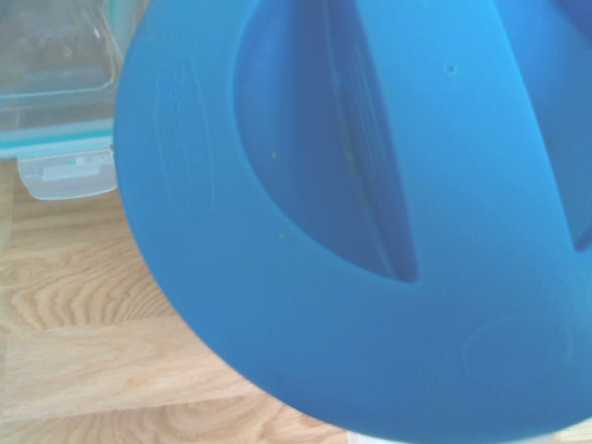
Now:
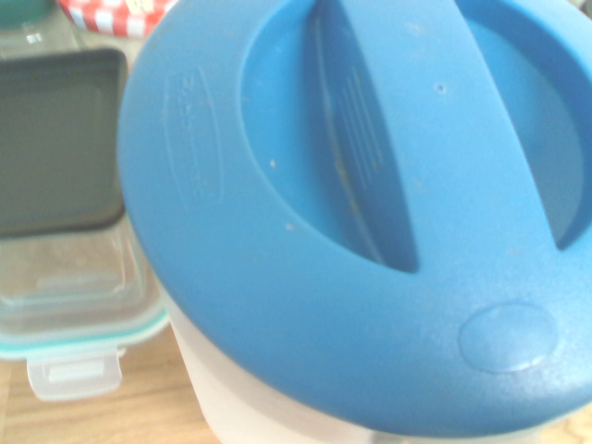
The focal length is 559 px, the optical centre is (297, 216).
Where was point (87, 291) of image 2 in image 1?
[74, 88]
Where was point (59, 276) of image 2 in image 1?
[43, 71]
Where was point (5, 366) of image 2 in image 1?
[6, 173]
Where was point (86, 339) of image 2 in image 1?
[75, 136]
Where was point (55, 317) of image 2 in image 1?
[42, 114]
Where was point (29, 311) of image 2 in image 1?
[13, 107]
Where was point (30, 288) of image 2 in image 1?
[14, 83]
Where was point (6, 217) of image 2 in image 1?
out of view
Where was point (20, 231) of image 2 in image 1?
out of view
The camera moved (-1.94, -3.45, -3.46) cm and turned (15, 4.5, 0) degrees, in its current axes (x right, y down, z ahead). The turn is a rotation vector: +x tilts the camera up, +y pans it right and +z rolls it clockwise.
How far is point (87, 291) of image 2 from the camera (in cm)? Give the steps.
Match in image 1: (74, 88)
Lens distortion: small
Without the rotation = (74, 88) rotated by (-15, -4.5, 0) degrees = (28, 235)
Disparity in x = 28 - 87 = -59 px
Pixels from centre = 28 - 297 = -269 px
Depth = (focal length · move right - pixels from centre · move ahead) / disparity = (559 · (-1.94) - (-269) · (-3.46)) / (-59) = (-1084.46 - 930.74) / (-59) = -2015.2 / (-59) = 34.2 cm
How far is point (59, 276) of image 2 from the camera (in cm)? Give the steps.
Match in image 1: (43, 71)
Lens distortion: small
Without the rotation = (43, 71) rotated by (-15, -4.5, 0) degrees = (-3, 218)
Disparity in x = -3 - 59 = -62 px
Pixels from centre = -3 - 297 = -300 px
Depth = (focal length · move right - pixels from centre · move ahead) / disparity = (559 · (-1.94) - (-300) · (-3.46)) / (-62) = (-1084.46 - 1038) / (-62) = -2122.46 / (-62) = 34.2 cm
